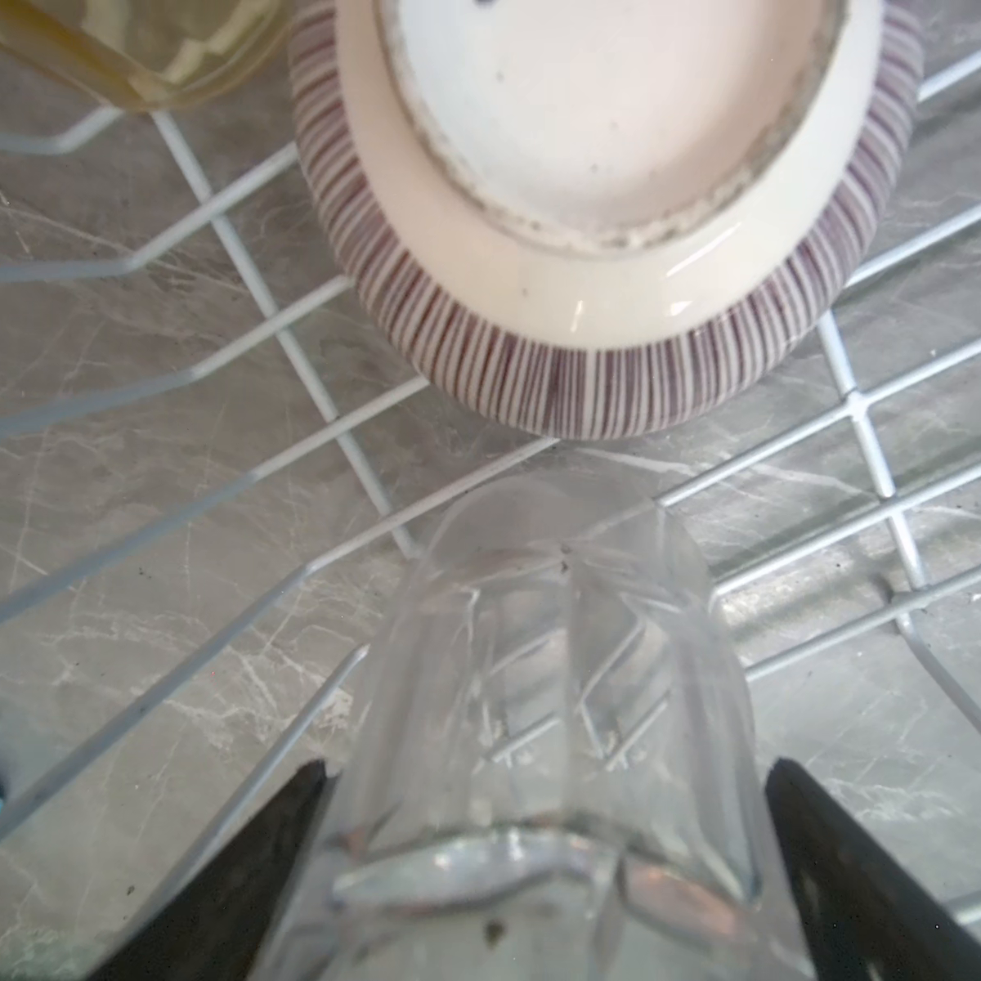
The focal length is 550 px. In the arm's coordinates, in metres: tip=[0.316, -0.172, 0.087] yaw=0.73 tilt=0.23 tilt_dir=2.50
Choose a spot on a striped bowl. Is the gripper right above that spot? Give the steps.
Striped bowl: at (601, 213)
Going straight down, the gripper lands at: (556, 598)
Error right in the image ≈ 0.007 m
Error up in the image ≈ 0.085 m
Image right, in the arm's axes = (cos(yaw), sin(yaw)) = (cos(0.73), sin(0.73)) = (0.745, 0.667)
Image up, in the arm's axes = (-sin(yaw), cos(yaw)) = (-0.667, 0.745)
Move = error right * image right + error up * image up = 0.007 * (0.745, 0.667) + 0.085 * (-0.667, 0.745) = (-0.051, 0.068) m
Target = tip + move = (0.316, -0.172) + (-0.051, 0.068) = (0.265, -0.104) m
Distance to move = sqrt((-0.051)^2 + 0.068^2) = 0.085 m
Lined up (within 0.02 m)? 0.085 >= 0.02, so no
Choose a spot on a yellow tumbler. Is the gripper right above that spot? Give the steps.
Yellow tumbler: at (150, 51)
Going straight down, the gripper lands at: (556, 598)
Error right in the image ≈ -0.074 m
Error up in the image ≈ 0.120 m
Image right, in the arm's axes = (cos(yaw), sin(yaw)) = (cos(0.73), sin(0.73)) = (0.745, 0.667)
Image up, in the arm's axes = (-sin(yaw), cos(yaw)) = (-0.667, 0.745)
Move = error right * image right + error up * image up = -0.074 * (0.745, 0.667) + 0.120 * (-0.667, 0.745) = (-0.135, 0.040) m
Target = tip + move = (0.316, -0.172) + (-0.135, 0.040) = (0.181, -0.132) m
Distance to move = sqrt((-0.135)^2 + 0.040^2) = 0.141 m
Lined up (within 0.02 m)? 0.141 >= 0.02, so no
